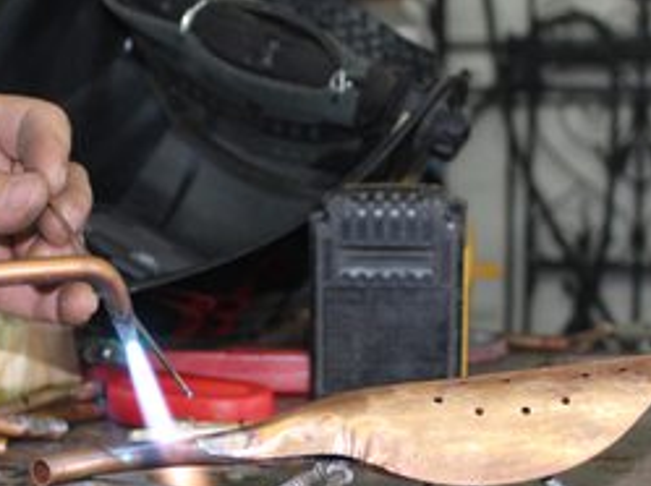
the copper sheet piece @ (435, 427) distance from viewpoint (meters) = 1.09
the welding helmet @ (207, 92) distance from viewpoint (meters) = 1.59
the black electrical box @ (388, 286) distance from viewpoint (meters) = 1.37
the surface at (163, 14) distance from viewpoint (meters) = 1.57
the surface at (113, 131) distance from viewpoint (meters) = 1.63
the surface at (349, 348) distance from viewpoint (meters) = 1.38
depth at the surface at (231, 205) (meters) = 1.59
